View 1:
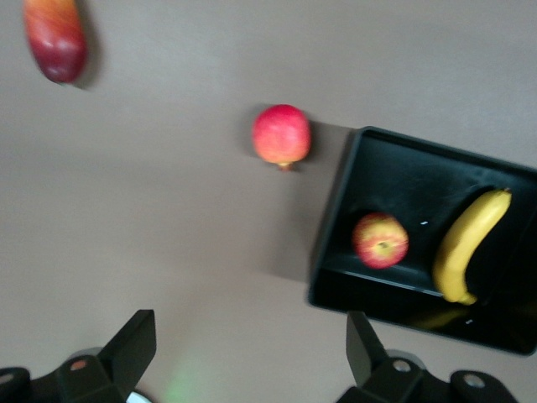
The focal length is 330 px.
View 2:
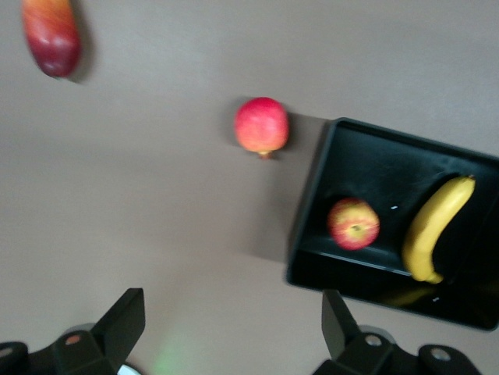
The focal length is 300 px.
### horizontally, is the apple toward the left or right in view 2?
right

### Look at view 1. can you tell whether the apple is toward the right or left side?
right

